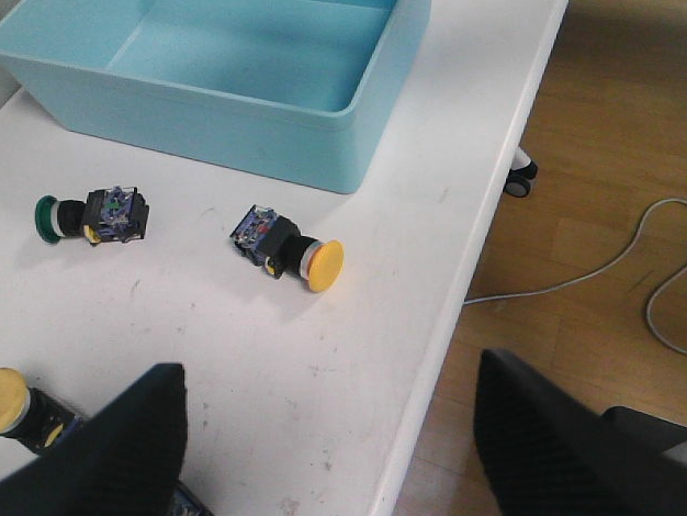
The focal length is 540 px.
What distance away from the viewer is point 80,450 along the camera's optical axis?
0.253 feet

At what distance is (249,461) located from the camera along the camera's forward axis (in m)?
0.342

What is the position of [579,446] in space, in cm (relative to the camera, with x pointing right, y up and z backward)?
(3.3, -2.6, -7.6)

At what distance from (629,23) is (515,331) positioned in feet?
3.513

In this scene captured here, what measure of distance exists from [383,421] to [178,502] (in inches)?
4.95

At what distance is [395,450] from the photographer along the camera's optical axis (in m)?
0.331

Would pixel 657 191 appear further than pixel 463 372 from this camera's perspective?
Yes

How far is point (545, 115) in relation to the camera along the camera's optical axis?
4.894 ft

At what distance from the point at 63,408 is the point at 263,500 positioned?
140 millimetres

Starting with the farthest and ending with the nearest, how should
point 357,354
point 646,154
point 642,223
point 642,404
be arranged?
point 646,154 → point 642,223 → point 642,404 → point 357,354

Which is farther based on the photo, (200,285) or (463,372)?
(463,372)

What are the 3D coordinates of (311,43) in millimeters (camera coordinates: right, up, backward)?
(-31, 204, -504)

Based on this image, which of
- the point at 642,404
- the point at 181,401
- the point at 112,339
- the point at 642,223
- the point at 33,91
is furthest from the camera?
the point at 642,223

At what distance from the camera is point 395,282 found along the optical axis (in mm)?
388

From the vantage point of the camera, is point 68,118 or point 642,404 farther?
point 642,404

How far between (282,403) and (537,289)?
102.9cm

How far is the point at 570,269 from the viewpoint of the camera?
1275 millimetres

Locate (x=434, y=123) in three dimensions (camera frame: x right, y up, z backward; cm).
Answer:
(7.7, 11.4, -45.1)

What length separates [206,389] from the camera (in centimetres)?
36.8

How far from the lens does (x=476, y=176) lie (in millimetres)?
423

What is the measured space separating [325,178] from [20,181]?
276 mm

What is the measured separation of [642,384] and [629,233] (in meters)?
0.374

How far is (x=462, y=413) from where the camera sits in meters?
1.155
